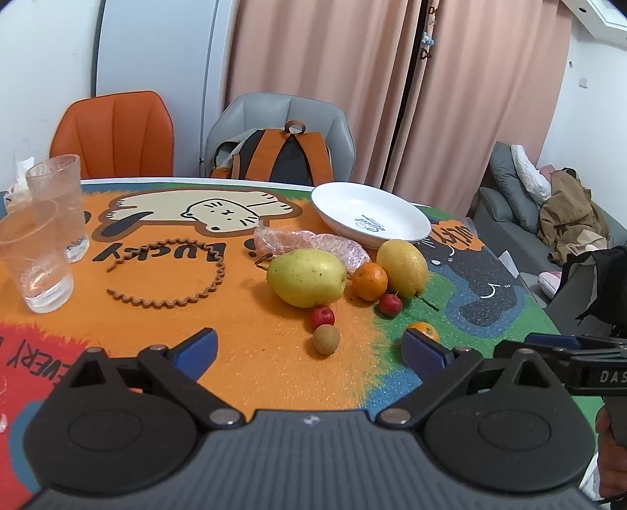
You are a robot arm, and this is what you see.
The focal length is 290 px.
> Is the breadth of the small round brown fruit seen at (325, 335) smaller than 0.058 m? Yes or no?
yes
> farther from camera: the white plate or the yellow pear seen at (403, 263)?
the white plate
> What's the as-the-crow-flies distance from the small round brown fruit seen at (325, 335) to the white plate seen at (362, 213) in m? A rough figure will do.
about 0.31 m
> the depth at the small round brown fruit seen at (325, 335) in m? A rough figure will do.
about 0.25 m
